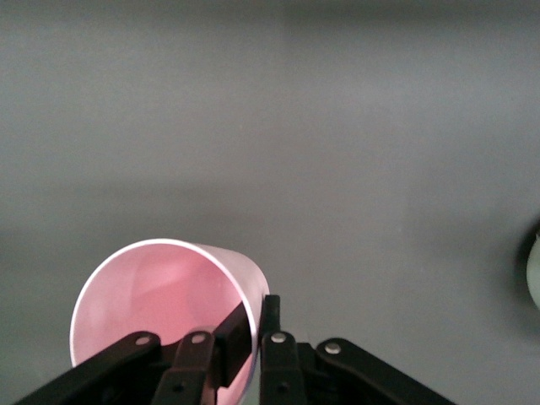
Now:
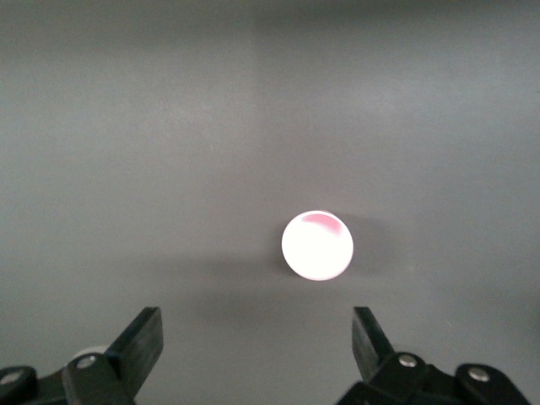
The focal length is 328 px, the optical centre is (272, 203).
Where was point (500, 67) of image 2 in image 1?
[485, 75]
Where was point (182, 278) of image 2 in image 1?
[211, 238]
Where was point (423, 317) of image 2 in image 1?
[403, 265]
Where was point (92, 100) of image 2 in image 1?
[120, 74]
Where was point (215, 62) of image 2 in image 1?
[245, 47]
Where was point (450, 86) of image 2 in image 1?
[445, 88]
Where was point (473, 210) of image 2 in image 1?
[449, 187]
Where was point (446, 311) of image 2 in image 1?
[421, 261]
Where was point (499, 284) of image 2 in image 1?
[460, 241]
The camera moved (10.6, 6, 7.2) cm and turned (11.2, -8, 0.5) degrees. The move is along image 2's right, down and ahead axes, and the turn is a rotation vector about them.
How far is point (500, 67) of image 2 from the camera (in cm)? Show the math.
Same point in image 1: (485, 75)
Lens distortion: small
Corrected for the turn = (485, 75) rotated by (-11.2, 8, -0.5) degrees = (541, 133)
Disparity in y = 133 − 67 = 66 px
Pixels from centre = 133 − 203 = -70 px
Depth = (focal length × move down − pixels from centre × move ahead) / disparity = (328 × 6 − (-70) × 7.2) / 66 = (1968 − (-504)) / 66 = 2472 / 66 = 37.5 cm
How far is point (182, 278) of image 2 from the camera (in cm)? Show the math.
Same point in image 1: (211, 238)
Lens distortion: small
Corrected for the turn = (211, 238) rotated by (-11.2, 8, -0.5) degrees = (257, 304)
Disparity in x = 257 − 182 = 75 px
Pixels from centre = 257 − 272 = -15 px
Depth = (focal length × move right − pixels from centre × move ahead) / disparity = (328 × 10.6 − (-15) × 7.2) / 75 = (3476.8 − (-108)) / 75 = 3584.8 / 75 = 47.8 cm
